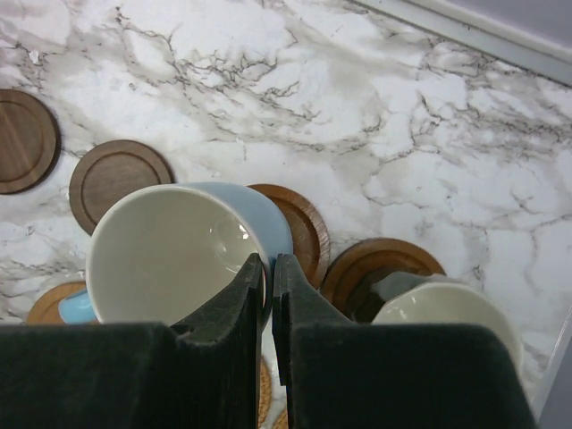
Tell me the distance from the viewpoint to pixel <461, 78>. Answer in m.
The camera sees pixel <461, 78> at a depth of 0.302m.
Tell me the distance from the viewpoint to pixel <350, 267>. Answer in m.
The camera sees pixel <350, 267> at a depth of 0.288m.
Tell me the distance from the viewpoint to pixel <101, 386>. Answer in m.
The camera sees pixel <101, 386> at a depth of 0.030m.
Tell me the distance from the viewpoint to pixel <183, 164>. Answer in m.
The camera sees pixel <183, 164> at a depth of 0.301m.
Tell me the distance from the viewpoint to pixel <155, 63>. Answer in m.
The camera sees pixel <155, 63> at a depth of 0.303m.
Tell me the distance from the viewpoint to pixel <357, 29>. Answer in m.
The camera sees pixel <357, 29> at a depth of 0.303m.
